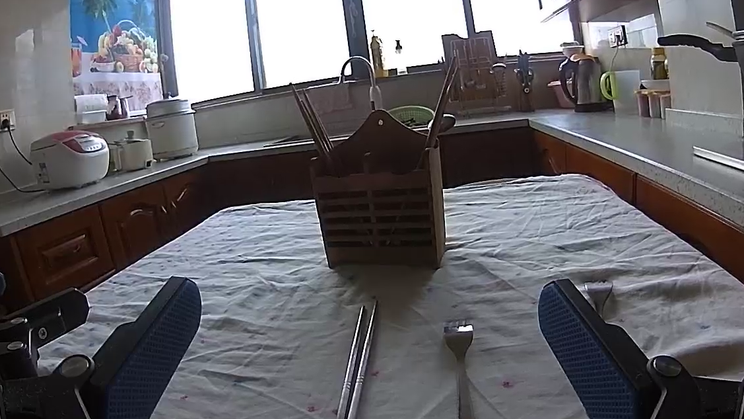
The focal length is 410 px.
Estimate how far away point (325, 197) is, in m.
0.489
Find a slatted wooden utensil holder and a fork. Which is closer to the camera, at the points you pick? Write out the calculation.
Slatted wooden utensil holder: pixel (378, 213), depth ≈ 47.0 cm
Fork: pixel (459, 332), depth ≈ 29.5 cm
Compare the depths: 29.5 < 47.0
Closer to the camera: fork
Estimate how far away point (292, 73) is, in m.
2.462
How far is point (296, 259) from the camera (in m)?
0.539
